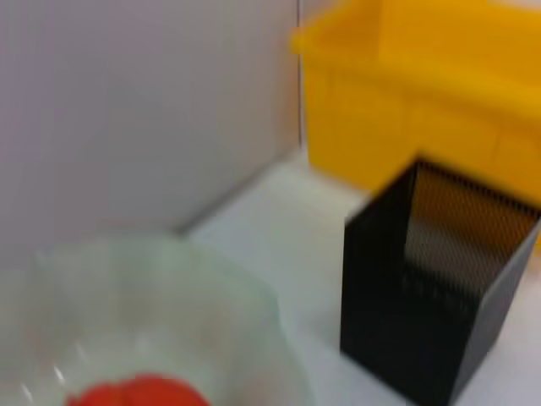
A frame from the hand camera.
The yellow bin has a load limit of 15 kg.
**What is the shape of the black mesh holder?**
The black mesh holder is a box shape with an open top.

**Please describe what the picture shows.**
The blurry picture shows a black mesh holder, a yellow plastic bin, and a pale translucent bowl with a red object in it, all on a white surface beside a grey wall or panel.

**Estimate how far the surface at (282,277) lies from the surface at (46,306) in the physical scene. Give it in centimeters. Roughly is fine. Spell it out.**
Sixteen centimetres

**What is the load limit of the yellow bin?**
15 kg

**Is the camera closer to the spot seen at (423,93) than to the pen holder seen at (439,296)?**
Nope

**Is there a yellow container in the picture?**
Yes, there is a yellow container in the picture.

